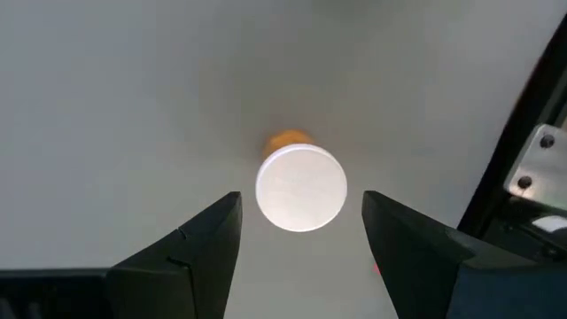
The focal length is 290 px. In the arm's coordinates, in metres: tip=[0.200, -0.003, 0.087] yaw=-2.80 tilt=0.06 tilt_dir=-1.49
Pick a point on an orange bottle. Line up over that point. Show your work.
Orange bottle: pixel (300, 186)
Where the gripper would land: (302, 173)
Gap right in the image ≈ -0.001 m
Gap up in the image ≈ -0.007 m
Image right, in the arm's axes = (cos(yaw), sin(yaw)) = (cos(-2.80), sin(-2.80)) = (-0.942, -0.335)
Image up, in the arm's axes = (-sin(yaw), cos(yaw)) = (0.335, -0.942)
Move = gap right × image right + gap up × image up = -0.001 × (-0.942, -0.335) + (-0.007) × (0.335, -0.942) = (-0.001, 0.007) m
Goal = tip + move = (0.200, -0.003) + (-0.001, 0.007) = (0.199, 0.004) m
Distance to move = √((-0.001)² + 0.007²) = 0.007 m
Lined up already (within 0.02 m)? 0.007 < 0.02, so yes
